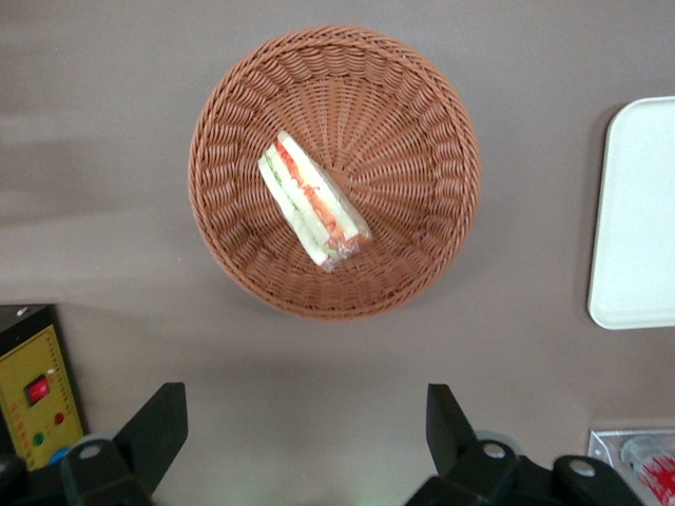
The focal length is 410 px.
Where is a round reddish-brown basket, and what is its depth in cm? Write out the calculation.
Position in the image: (423, 105)
Edges: (333, 26), (333, 319)
Span in pixels = 319 − 26 = 293 px
Actual span ≈ 28.9 cm
Distance = focal length × actual span / span in pixels = 410 × 28.9 / 293 = 40.4 cm
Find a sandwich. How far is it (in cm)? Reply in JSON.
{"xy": [313, 200], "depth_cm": 37.1}
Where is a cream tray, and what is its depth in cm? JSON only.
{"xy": [639, 211], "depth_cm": 46.4}
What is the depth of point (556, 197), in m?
0.462
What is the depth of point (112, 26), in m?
0.420
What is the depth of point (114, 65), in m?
0.431
